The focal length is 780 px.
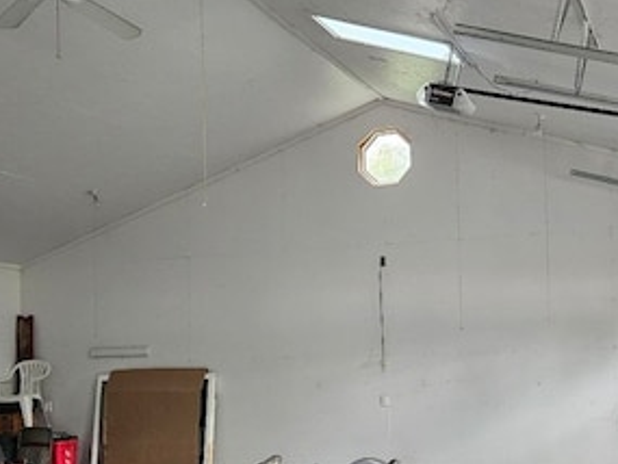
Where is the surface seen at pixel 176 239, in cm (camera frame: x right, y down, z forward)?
(-146, 12, 920)

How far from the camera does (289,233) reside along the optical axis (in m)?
8.59

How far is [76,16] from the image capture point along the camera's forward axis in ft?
18.9

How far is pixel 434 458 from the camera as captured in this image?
7.51m

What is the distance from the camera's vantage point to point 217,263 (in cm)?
893

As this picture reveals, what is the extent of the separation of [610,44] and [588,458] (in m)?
4.18

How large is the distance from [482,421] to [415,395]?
29.0 inches

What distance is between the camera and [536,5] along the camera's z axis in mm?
4155

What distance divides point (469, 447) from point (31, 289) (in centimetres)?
567

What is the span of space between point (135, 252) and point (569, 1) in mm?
6503

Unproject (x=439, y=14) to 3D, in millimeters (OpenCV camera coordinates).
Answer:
(795, -1290, 4802)

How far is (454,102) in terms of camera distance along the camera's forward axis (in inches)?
202

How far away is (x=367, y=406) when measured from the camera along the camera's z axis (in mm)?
7917

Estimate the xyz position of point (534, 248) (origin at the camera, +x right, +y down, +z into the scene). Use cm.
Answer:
(221, 16, 746)

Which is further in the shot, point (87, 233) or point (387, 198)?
point (87, 233)

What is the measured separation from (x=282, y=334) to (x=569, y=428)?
3174 millimetres

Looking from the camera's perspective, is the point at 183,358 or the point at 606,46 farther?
the point at 183,358

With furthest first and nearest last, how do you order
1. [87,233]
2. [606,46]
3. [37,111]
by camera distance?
[87,233]
[37,111]
[606,46]

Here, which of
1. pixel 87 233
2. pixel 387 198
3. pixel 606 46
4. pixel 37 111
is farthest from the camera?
pixel 87 233

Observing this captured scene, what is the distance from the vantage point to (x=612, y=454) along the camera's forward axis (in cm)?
683

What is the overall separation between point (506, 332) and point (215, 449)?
344 cm

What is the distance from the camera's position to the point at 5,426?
360 inches

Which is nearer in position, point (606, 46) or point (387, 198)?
point (606, 46)
